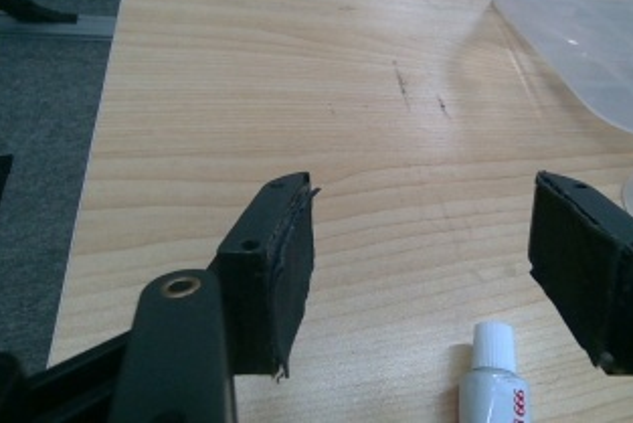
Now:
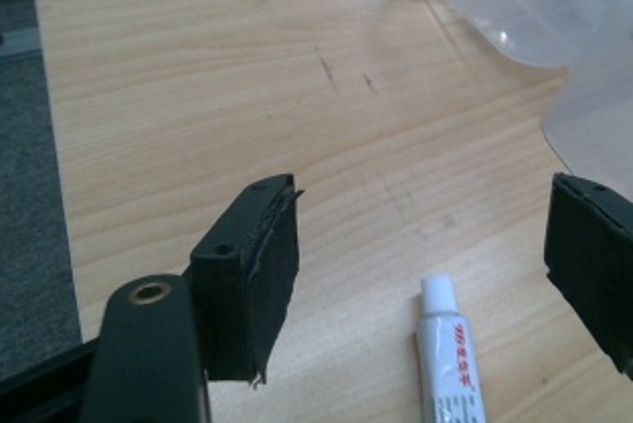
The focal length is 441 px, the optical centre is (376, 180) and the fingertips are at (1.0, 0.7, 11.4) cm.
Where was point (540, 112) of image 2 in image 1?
[622, 181]
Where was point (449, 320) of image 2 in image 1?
[509, 381]
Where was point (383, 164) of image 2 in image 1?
[445, 190]
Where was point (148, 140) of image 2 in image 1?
[200, 102]
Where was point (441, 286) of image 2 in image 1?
[501, 337]
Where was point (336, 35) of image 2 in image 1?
[416, 55]
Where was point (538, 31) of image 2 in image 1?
[630, 100]
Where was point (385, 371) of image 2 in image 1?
out of view
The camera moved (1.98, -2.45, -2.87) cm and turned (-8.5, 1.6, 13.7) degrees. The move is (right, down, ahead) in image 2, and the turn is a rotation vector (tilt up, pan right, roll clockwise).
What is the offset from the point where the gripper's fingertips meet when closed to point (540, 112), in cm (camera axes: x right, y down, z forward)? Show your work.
In image 1: (622, 181)
Lens distortion: small
With the camera's turn undone = (622, 181) rotated by (8.5, -1.6, -13.7) degrees = (596, 59)
Disparity in x = 596 - 540 = 56 px
Pixels from centre = 596 - 376 = 220 px
Depth = (focal length * move right - pixels from centre * move ahead) / disparity = (441 * 1.98 - 220 * (-2.87)) / 56 = (873.18 - (-631.4)) / 56 = 1504.58 / 56 = 26.9 cm
Right of the camera: about 10.1 cm
Down from the camera: about -4.2 cm
Offset = (right, down, depth) - fingertips = (10.1, -4.2, 26.9) - (1.0, 0.7, 11.4) = (9.1, -4.9, 15.5) cm
Between the fingers? no
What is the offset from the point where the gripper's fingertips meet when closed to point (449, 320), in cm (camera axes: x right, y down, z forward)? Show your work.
In image 1: (509, 381)
Lens distortion: small
With the camera's turn undone = (509, 381) rotated by (8.5, -1.6, -13.7) degrees = (523, 273)
Disparity in x = 523 - 449 = 74 px
Pixels from centre = 523 - 376 = 147 px
Depth = (focal length * move right - pixels from centre * move ahead) / disparity = (441 * 1.98 - 147 * (-2.87)) / 74 = (873.18 - (-421.89)) / 74 = 1295.07 / 74 = 17.5 cm
Right of the camera = (x - centre x) * depth / focal length = (449 - 376) * 17.5 / 441 = 2.9 cm
Down from the camera = (y - centre y) * depth / focal length = (320 - 180) * 17.5 / 441 = 5.6 cm
Offset = (right, down, depth) - fingertips = (2.9, 5.6, 17.5) - (1.0, 0.7, 11.4) = (1.9, 4.9, 6.1) cm
Between the fingers? no
